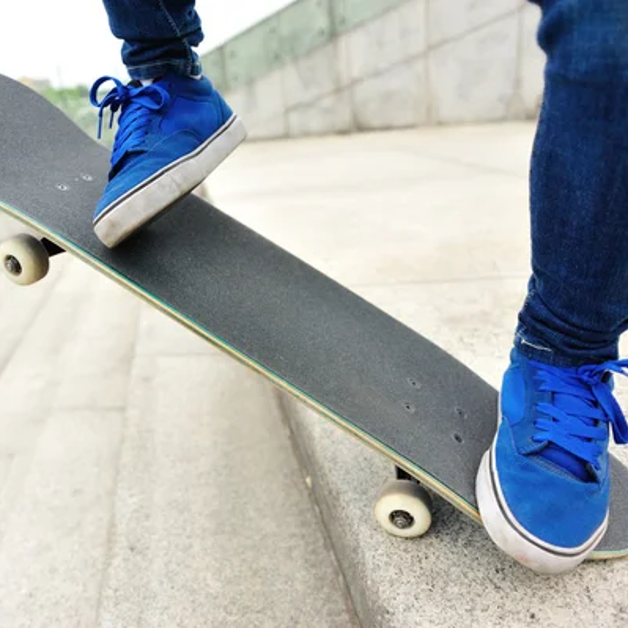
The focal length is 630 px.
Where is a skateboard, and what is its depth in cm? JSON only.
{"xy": [241, 299], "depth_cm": 62.9}
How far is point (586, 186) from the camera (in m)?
0.384
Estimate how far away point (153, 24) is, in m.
0.619
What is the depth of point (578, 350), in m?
0.455
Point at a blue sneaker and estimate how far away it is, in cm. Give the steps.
Pixel: (553, 460)
Opposite edges: (526, 565), (578, 367)
Apparent size = √((578 - 526)² + (565 - 367)²) = 205 px
Real size ≈ 14.8 cm
Distance = focal length × real size / apparent size = 630 × 14.8 / 205 = 45.5 cm
